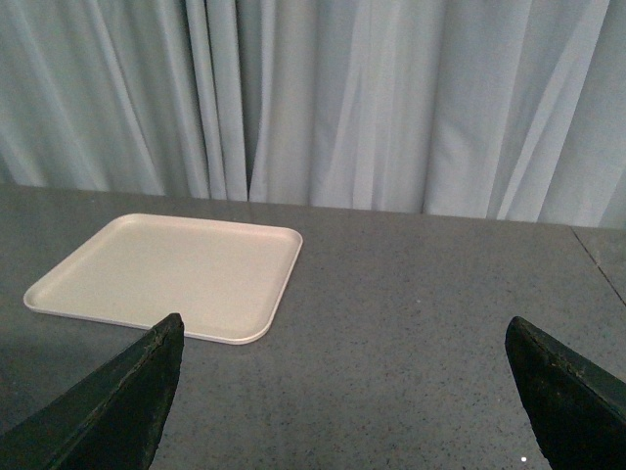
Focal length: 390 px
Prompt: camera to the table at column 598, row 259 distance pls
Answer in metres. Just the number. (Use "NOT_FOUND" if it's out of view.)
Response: 0.541

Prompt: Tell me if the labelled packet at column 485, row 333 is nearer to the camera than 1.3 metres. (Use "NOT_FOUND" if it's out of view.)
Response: NOT_FOUND

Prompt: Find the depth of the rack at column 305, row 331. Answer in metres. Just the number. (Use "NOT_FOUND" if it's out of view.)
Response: NOT_FOUND

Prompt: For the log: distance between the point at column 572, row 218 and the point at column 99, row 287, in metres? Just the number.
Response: 0.694

